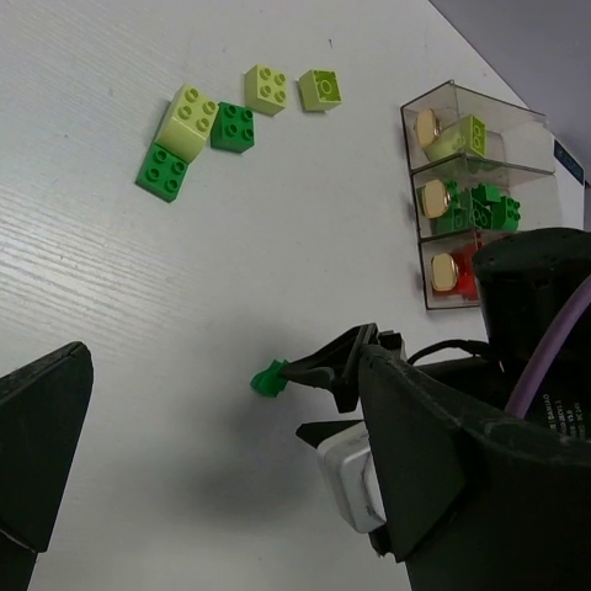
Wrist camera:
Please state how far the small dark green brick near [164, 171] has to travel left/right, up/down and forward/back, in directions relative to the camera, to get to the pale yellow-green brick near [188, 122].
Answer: 0.8 inches to the right; 1.4 inches up; 0.3 inches back
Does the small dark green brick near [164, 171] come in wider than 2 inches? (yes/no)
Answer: no
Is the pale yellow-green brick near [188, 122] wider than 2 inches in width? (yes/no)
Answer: no
